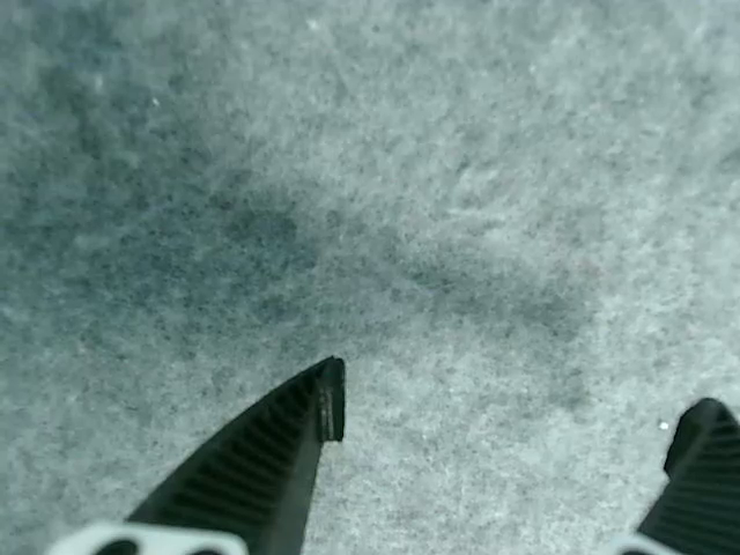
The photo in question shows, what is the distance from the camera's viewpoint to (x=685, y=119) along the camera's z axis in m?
0.124

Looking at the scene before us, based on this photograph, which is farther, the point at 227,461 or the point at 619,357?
the point at 619,357

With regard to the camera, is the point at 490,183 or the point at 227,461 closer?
the point at 227,461

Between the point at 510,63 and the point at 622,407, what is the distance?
94mm

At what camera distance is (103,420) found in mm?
142

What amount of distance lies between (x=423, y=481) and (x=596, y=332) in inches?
2.45

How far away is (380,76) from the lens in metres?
0.122

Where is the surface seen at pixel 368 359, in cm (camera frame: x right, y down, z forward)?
(-0.4, 2.1, 13.8)

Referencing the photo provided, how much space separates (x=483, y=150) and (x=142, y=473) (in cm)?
12.5

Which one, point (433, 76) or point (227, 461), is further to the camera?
point (433, 76)

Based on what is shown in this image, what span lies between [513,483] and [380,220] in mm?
83

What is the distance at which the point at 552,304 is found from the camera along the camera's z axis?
13.4 cm

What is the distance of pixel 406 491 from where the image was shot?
0.147m

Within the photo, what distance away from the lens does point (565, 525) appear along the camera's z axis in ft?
0.489

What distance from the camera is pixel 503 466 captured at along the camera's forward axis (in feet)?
0.476

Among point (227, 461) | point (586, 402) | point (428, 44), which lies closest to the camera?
point (227, 461)

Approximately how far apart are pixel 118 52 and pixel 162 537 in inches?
4.14

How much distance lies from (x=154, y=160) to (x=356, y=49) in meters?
0.055

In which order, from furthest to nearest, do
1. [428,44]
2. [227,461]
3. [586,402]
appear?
1. [586,402]
2. [428,44]
3. [227,461]

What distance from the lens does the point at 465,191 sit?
12.7 centimetres

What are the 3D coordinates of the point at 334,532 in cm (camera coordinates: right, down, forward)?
(-1.4, 7.2, 14.9)

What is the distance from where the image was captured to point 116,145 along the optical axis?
125 mm

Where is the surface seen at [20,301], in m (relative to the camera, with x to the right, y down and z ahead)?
(-0.094, 0.006, 0.135)
